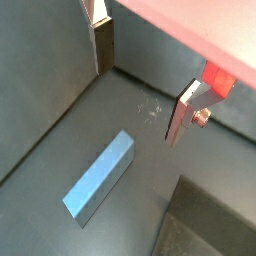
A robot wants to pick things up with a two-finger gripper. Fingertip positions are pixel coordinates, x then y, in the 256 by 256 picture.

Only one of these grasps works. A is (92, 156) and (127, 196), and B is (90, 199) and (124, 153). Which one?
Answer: A

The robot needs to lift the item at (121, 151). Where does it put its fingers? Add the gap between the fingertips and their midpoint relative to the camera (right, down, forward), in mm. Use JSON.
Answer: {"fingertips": [[75, 177], [140, 174]], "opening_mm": 90, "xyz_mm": [-24, 49, 217]}

